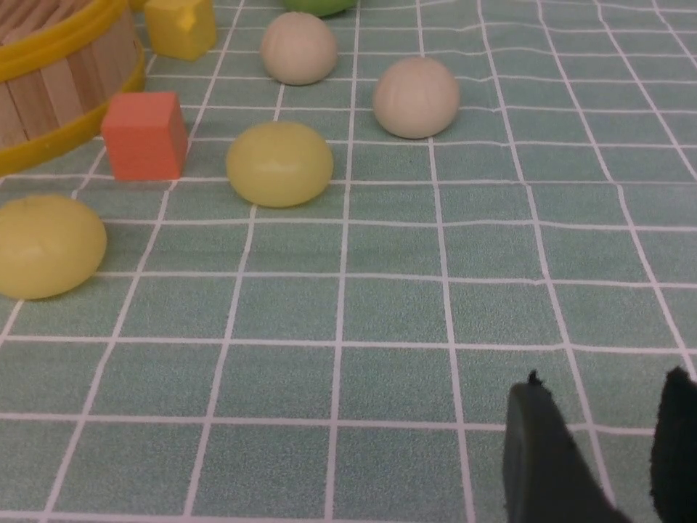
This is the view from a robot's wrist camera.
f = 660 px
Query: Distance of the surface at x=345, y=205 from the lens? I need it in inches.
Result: The range from the camera to the surface at x=345, y=205 is 13.8 inches.
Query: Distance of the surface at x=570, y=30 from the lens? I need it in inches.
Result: The range from the camera to the surface at x=570, y=30 is 19.5 inches.
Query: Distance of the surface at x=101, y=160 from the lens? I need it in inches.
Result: The range from the camera to the surface at x=101, y=160 is 15.0 inches.
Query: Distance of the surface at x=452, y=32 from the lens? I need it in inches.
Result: The range from the camera to the surface at x=452, y=32 is 19.6 inches.
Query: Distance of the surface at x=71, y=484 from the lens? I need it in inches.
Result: The range from the camera to the surface at x=71, y=484 is 9.2 inches.
